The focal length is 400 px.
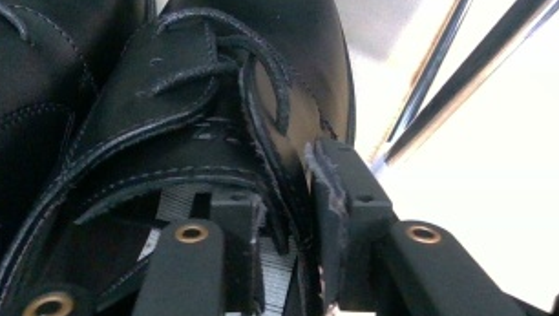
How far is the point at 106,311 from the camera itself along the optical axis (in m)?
0.061

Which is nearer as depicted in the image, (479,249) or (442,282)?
(442,282)

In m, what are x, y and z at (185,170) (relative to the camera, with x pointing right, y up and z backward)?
(-0.021, -0.003, -0.088)

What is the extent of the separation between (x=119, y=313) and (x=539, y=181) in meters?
0.244

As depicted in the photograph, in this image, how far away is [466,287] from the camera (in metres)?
0.063

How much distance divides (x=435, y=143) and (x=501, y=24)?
124 millimetres

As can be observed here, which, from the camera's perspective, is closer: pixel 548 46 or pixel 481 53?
pixel 481 53

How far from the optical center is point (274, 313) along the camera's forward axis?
14.0 cm

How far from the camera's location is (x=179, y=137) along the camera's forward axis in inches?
3.73

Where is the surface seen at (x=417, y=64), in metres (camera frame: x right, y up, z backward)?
(0.086, 0.059, -0.257)

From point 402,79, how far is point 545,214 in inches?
4.18

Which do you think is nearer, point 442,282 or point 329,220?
point 442,282

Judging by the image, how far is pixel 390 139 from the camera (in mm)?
222

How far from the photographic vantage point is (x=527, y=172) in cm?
23.7

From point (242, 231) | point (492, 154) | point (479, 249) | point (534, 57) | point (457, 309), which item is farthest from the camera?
point (534, 57)

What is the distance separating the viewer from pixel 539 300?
202mm

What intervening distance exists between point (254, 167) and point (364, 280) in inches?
1.32

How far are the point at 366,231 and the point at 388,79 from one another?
18.4 centimetres

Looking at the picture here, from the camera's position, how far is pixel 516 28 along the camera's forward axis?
4.44 inches

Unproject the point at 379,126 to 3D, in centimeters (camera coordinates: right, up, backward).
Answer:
(5.5, 1.8, -22.9)

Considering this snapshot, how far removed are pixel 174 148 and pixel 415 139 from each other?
0.108 m

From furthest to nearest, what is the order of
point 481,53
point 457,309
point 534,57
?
point 534,57 → point 481,53 → point 457,309

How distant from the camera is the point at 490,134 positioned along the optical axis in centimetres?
24.5
